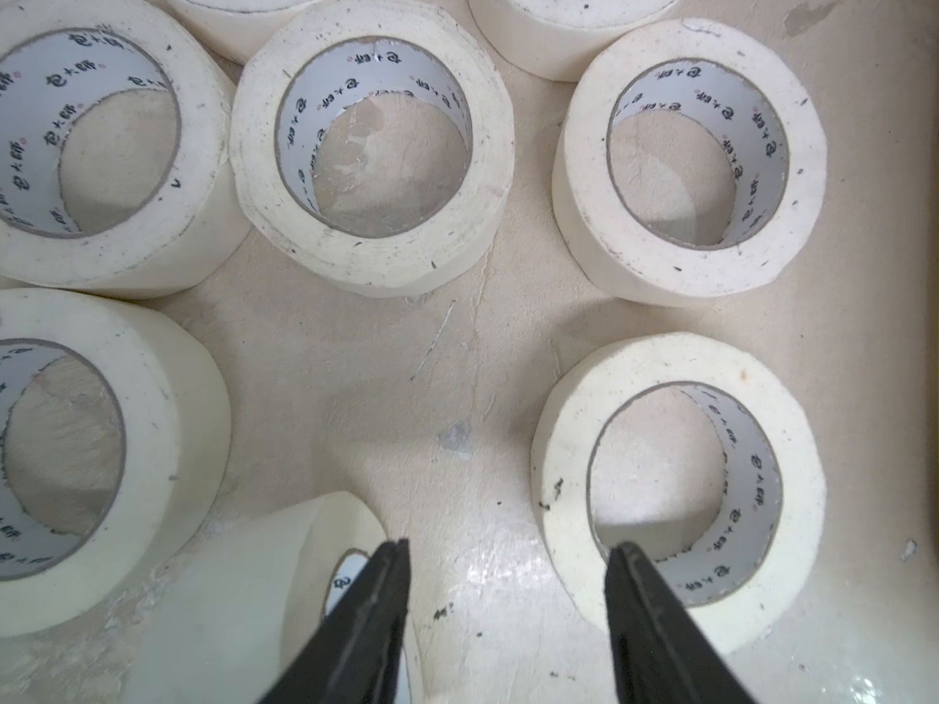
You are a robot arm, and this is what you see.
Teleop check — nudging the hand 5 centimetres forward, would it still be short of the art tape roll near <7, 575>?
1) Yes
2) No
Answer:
2
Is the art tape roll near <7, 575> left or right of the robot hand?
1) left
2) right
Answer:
1
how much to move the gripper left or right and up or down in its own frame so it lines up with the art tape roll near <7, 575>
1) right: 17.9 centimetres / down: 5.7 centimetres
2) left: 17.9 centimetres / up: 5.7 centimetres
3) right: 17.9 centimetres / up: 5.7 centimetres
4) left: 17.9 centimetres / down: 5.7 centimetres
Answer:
4
